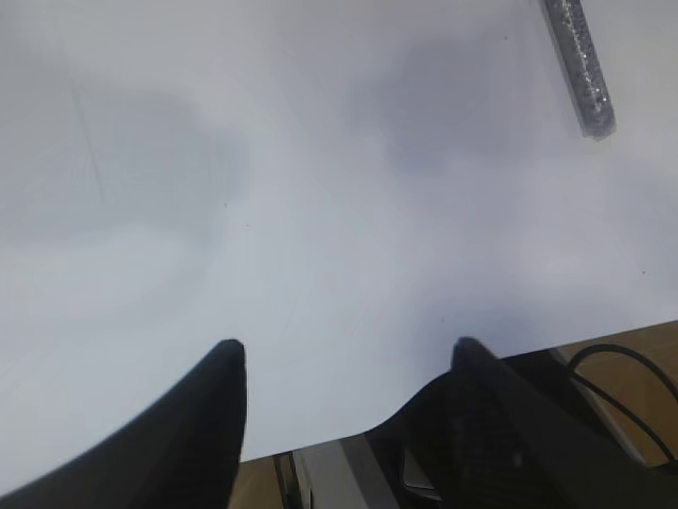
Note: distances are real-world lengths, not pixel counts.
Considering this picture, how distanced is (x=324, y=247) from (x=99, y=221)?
0.10 metres

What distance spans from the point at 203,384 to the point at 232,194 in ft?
0.52

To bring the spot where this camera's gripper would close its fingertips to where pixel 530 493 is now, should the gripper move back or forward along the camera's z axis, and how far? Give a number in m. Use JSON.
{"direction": "back", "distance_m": 0.044}

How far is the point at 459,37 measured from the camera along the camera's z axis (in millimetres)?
251

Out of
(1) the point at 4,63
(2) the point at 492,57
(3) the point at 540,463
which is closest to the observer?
(3) the point at 540,463

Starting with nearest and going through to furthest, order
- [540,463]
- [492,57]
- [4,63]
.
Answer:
[540,463], [4,63], [492,57]

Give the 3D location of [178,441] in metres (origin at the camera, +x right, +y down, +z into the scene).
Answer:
(-0.024, 0.030, 0.077)

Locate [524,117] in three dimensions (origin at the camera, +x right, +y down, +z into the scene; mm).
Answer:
(93, -60, 264)

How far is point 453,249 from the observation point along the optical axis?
10.60 inches

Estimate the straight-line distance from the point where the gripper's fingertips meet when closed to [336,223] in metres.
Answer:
0.14

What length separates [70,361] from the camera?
0.790 feet

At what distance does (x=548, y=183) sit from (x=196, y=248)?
0.593 feet

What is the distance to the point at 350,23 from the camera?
0.24m

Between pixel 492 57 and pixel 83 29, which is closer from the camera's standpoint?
pixel 83 29

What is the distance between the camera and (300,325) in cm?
26.0

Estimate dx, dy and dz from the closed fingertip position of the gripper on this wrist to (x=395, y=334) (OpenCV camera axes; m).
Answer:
(0.027, 0.019, 0.150)

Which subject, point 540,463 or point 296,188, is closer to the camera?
point 540,463

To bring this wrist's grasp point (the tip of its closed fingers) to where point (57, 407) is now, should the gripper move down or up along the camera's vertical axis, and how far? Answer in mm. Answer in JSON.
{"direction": "down", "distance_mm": 47}

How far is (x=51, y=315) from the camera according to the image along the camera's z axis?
236 millimetres

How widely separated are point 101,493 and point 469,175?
0.23 meters

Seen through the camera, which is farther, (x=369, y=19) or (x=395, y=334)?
(x=395, y=334)

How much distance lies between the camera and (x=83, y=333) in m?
0.24

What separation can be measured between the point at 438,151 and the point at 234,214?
0.10m

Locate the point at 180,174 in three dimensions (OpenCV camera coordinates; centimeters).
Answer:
(-7.2, -2.8, 23.7)

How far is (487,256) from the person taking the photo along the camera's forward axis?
0.898ft

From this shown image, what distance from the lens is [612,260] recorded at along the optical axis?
0.29 meters

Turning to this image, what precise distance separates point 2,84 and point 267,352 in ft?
0.54
